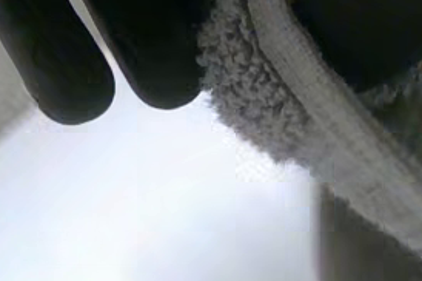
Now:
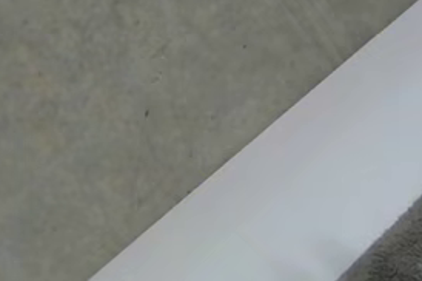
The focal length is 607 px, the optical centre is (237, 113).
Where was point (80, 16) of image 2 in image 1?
out of view
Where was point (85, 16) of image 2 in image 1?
out of view
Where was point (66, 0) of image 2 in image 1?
out of view
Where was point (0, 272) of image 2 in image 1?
out of view
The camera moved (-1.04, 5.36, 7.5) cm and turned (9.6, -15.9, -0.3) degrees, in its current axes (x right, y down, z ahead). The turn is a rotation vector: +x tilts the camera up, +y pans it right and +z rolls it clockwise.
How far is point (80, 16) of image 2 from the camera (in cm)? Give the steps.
In image 1: out of view, so can't triangulate
Depth by eye ≈ 63.2 cm
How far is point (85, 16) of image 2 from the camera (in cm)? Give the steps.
In image 1: out of view, so can't triangulate
Depth by eye ≈ 63.3 cm
